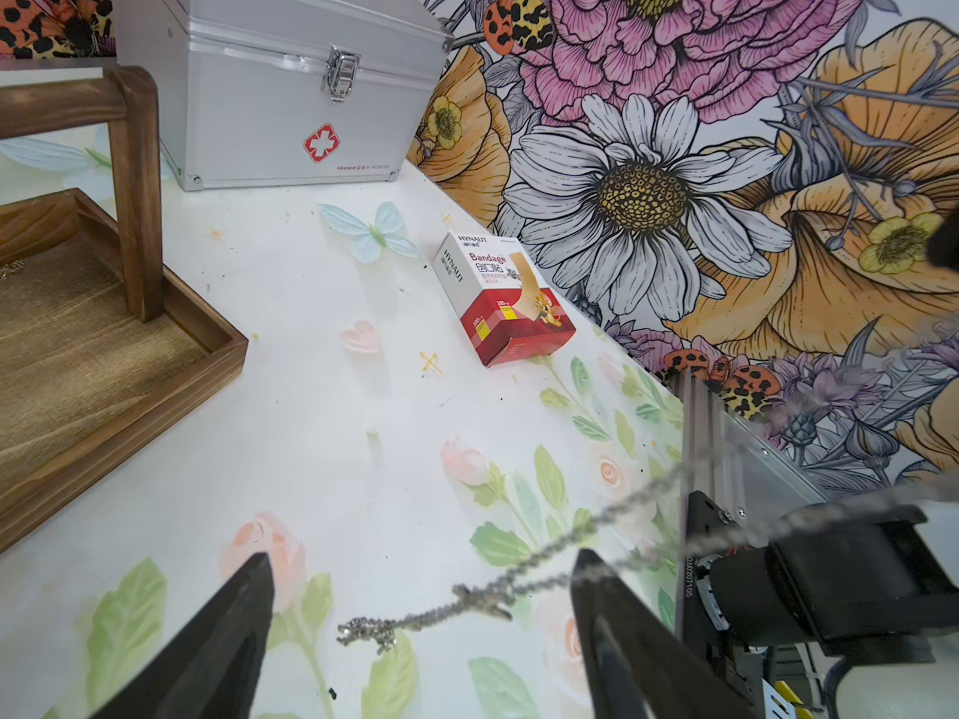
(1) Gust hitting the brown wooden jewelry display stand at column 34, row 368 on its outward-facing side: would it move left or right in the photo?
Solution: right
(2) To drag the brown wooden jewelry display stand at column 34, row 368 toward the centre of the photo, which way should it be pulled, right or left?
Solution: right
